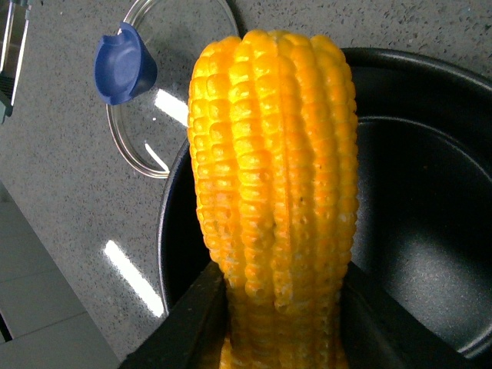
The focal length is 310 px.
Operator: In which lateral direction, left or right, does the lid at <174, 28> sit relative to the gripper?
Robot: Left
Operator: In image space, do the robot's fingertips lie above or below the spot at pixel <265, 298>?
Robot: Above
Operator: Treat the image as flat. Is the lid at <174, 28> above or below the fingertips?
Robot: Above
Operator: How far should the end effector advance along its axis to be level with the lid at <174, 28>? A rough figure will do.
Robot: 22 cm
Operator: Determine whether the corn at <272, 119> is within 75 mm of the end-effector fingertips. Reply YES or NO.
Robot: YES
